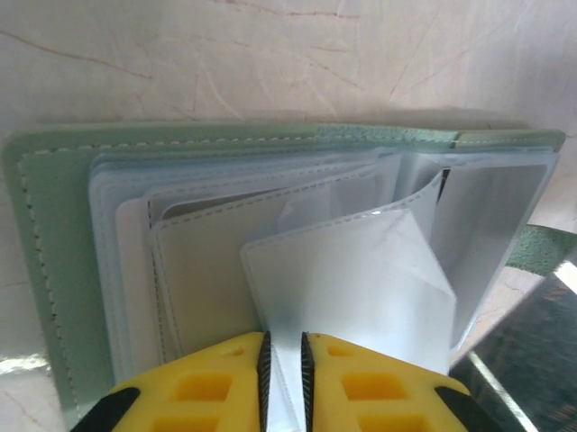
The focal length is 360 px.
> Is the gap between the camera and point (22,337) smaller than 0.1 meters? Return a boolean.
True
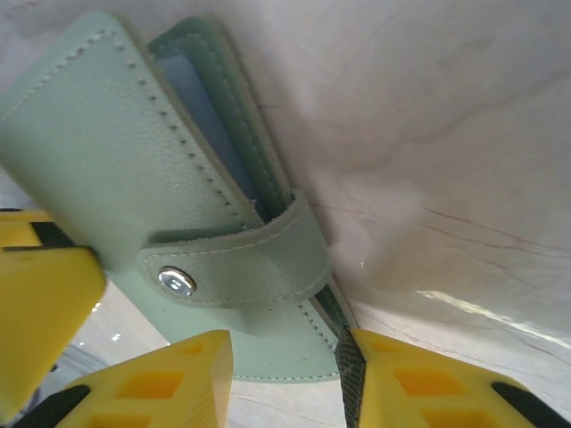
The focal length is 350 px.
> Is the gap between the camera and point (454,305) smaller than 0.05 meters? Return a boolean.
False
